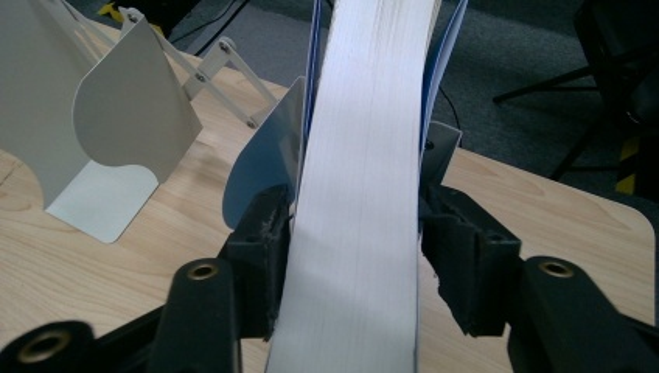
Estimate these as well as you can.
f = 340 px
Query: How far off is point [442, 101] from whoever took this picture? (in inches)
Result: ~47.6 in
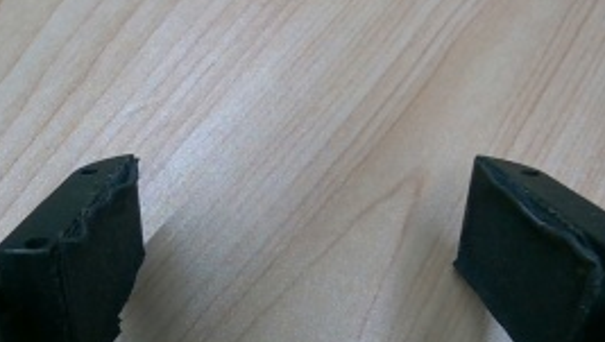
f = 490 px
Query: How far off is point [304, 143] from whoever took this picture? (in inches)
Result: ~4.6 in
